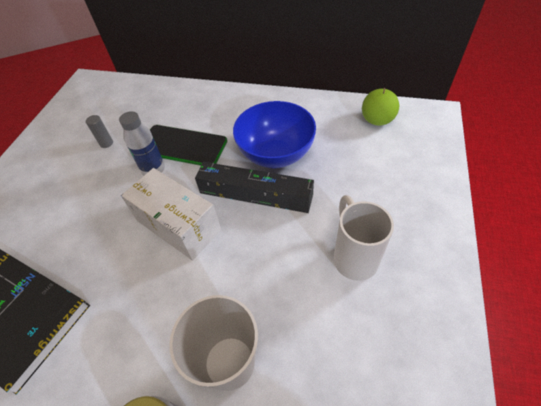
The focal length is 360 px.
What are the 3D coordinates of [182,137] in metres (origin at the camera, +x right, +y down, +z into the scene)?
(-0.167, -0.123, 0.688)

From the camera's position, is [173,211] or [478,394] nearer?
[478,394]

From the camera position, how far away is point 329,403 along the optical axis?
0.420m

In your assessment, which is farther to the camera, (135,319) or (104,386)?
(135,319)

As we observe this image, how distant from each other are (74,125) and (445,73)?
806 mm

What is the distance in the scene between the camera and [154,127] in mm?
710

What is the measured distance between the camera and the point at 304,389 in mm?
431

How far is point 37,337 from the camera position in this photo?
467mm

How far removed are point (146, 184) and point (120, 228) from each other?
97 mm

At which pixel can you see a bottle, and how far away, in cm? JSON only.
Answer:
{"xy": [140, 143], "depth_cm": 58.1}

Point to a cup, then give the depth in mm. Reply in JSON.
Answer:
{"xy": [215, 342], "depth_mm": 461}

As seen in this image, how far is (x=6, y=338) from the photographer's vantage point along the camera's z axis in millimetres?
469

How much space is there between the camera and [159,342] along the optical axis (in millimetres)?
473

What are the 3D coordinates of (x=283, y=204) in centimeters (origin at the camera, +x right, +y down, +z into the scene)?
(2.1, 0.3, 57.7)

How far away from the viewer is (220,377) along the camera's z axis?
1.445 ft

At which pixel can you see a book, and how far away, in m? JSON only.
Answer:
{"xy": [29, 320], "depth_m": 0.482}

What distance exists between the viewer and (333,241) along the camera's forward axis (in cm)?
54.6

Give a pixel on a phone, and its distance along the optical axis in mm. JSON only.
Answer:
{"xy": [188, 144], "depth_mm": 677}

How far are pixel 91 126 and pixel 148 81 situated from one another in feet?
0.721

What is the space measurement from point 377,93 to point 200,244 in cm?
40.7

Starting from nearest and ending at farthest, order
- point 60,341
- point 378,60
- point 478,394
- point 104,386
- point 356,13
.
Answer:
1. point 478,394
2. point 104,386
3. point 60,341
4. point 356,13
5. point 378,60
